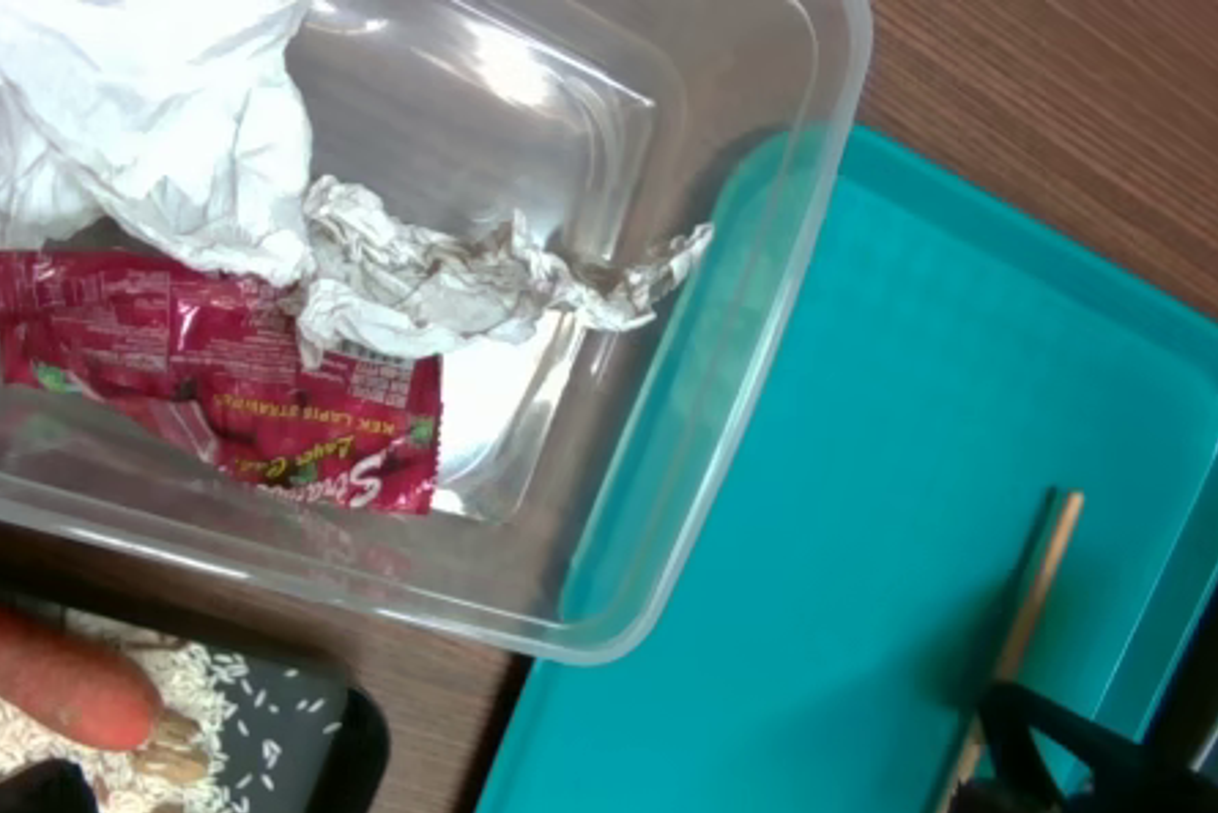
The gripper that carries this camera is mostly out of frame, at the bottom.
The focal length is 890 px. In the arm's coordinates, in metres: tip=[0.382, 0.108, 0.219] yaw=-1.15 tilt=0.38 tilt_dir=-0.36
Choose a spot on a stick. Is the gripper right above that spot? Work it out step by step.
Stick: at (1071, 507)
Going straight down, the gripper lands at: (355, 497)
Gap right in the picture ≈ 0.315 m
Gap up in the picture ≈ -0.024 m
Picture right, in the arm's axes = (cos(yaw), sin(yaw)) = (cos(-1.15), sin(-1.15)) = (0.408, -0.913)
Picture up, in the arm's axes = (-sin(yaw), cos(yaw)) = (0.913, 0.408)
Move = gap right × picture right + gap up × picture up = 0.315 × (0.408, -0.913) + (-0.024) × (0.913, 0.408) = (0.107, -0.297) m
Goal = tip + move = (0.382, 0.108) + (0.107, -0.297) = (0.489, -0.189) m
Distance to move = √(0.107² + (-0.297)²) = 0.316 m
Lined up (within 0.02 m)? 0.316 ≥ 0.02, so no
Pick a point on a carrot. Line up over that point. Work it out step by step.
Carrot: at (78, 685)
Going straight down, the gripper lands at: (355, 497)
Gap right in the picture ≈ -0.083 m
Gap up in the picture ≈ -0.058 m
Picture right, in the arm's axes = (cos(yaw), sin(yaw)) = (cos(-1.15), sin(-1.15)) = (0.408, -0.913)
Picture up, in the arm's axes = (-sin(yaw), cos(yaw)) = (0.913, 0.408)
Move = gap right × picture right + gap up × picture up = -0.083 × (0.408, -0.913) + (-0.058) × (0.913, 0.408) = (-0.087, 0.052) m
Goal = tip + move = (0.382, 0.108) + (-0.087, 0.052) = (0.295, 0.160) m
Distance to move = √((-0.087)² + 0.052²) = 0.101 m
Already lined up (within 0.02 m)? 0.101 ≥ 0.02, so no
